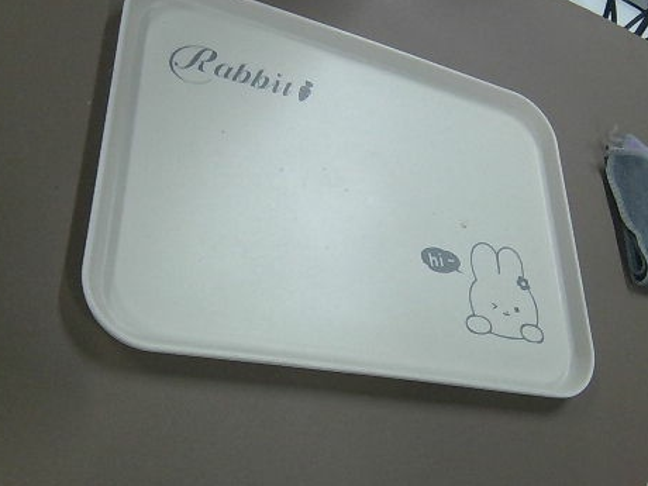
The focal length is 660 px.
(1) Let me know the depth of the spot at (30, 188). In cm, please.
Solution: 30 cm.
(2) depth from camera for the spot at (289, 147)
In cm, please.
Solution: 38 cm.
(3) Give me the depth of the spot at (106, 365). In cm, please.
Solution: 29 cm.
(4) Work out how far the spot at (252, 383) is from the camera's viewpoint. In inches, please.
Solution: 12 in.
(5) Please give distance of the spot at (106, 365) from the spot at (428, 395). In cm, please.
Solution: 17 cm.
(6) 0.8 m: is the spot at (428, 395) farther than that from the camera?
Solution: No.
